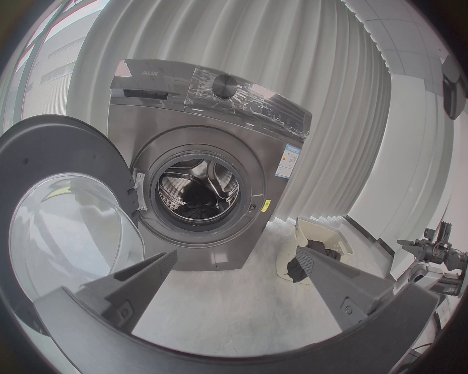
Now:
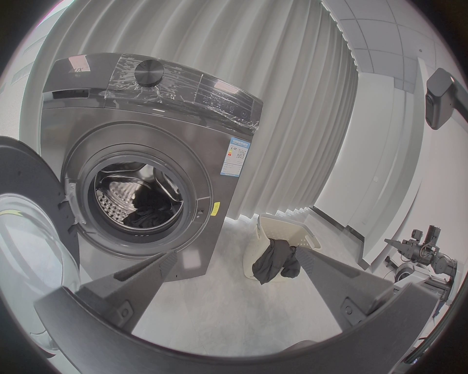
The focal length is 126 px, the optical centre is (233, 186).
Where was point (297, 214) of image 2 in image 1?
[330, 222]
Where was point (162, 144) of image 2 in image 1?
[231, 146]
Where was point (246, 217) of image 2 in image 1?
[280, 220]
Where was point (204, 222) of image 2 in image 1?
[254, 217]
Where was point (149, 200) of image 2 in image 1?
[197, 196]
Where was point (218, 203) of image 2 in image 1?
[269, 201]
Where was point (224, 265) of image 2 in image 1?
[258, 262]
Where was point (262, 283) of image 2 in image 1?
[294, 281]
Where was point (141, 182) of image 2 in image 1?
[193, 178]
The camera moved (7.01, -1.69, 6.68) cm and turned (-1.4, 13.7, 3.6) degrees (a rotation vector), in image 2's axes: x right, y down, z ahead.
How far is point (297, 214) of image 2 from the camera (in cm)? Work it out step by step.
Match in image 1: (330, 222)
Lens distortion: too large to triangulate
Depth by eye ~ 177.1 cm
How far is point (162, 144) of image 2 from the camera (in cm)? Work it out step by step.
Match in image 1: (231, 146)
Lens distortion: too large to triangulate
Depth by eye ~ 26.0 cm
